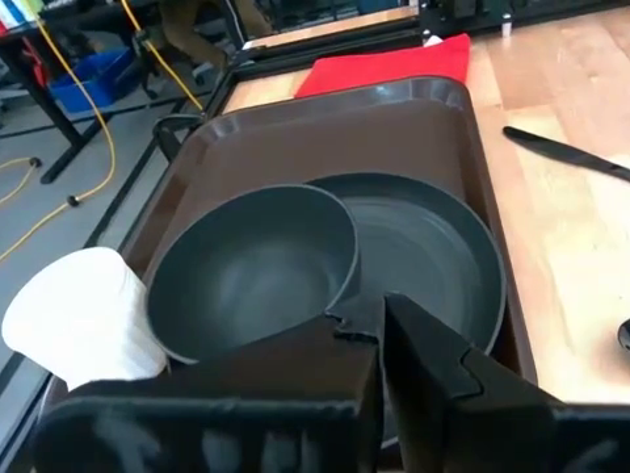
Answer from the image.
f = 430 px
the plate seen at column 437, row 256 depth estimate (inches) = 13.1
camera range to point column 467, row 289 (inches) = 11.9
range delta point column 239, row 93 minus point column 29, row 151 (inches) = -79.0
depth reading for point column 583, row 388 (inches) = 9.7
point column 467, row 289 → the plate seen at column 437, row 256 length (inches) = 1.5
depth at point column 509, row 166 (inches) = 15.6
